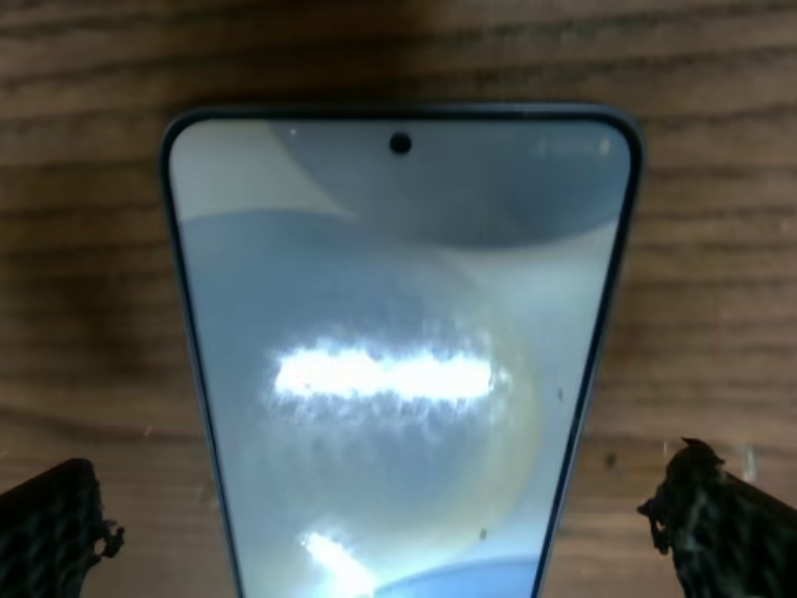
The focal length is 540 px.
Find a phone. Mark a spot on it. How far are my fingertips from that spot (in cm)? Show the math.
Where the fingertips would meet: pixel (364, 491), depth ~ 9.5 cm
Phone: pixel (399, 235), depth ~ 9.1 cm
Ahead = object depth - fingertip depth = 9.1 - 9.5 = -0.4 cm
Right of the fingertips ~ 0.6 cm
Down from the fingertips ~ -4.5 cm
Straight-line distance = sqrt(ahead**2 + right**2 + down**2) = sqrt((-0.4)**2 + 0.6**2 + (-4.5)**2) = 4.6 cm
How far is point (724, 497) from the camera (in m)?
0.079
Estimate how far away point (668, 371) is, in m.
0.112
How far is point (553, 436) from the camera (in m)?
0.110
